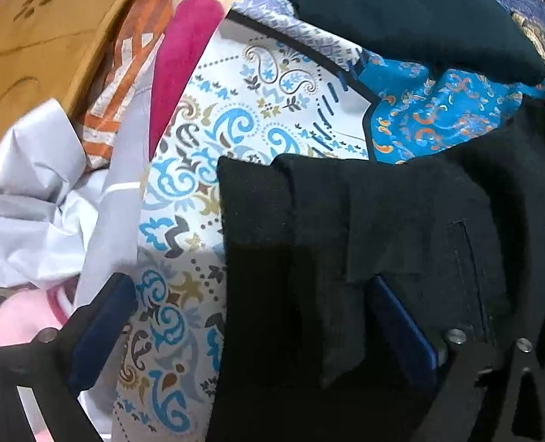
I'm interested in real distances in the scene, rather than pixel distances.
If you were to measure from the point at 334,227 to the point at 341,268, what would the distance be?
0.047 ft

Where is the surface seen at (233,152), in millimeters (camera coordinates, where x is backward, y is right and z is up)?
(-126, -18, 31)

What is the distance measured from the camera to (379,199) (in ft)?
0.33

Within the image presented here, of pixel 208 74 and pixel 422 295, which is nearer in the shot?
pixel 422 295

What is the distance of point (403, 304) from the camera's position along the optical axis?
79mm

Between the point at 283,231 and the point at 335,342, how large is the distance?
4.2cm

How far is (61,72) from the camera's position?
165 mm

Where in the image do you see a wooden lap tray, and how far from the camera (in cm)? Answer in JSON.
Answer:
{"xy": [34, 39], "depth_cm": 16.8}

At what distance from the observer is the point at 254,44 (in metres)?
0.14

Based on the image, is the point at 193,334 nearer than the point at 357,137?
Yes

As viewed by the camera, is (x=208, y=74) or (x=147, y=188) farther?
(x=208, y=74)

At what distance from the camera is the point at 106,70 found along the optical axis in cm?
21.1

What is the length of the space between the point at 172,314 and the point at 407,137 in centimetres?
17.9

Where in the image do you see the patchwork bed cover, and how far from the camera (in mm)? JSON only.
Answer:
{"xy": [231, 140], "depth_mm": 129}

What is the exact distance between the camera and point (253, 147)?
0.437 feet

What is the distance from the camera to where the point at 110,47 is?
0.684 feet

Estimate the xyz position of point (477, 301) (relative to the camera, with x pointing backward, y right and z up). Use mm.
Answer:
(-95, 89, -36)

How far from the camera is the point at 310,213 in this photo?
9.5 centimetres

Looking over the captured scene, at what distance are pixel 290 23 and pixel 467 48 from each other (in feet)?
0.52
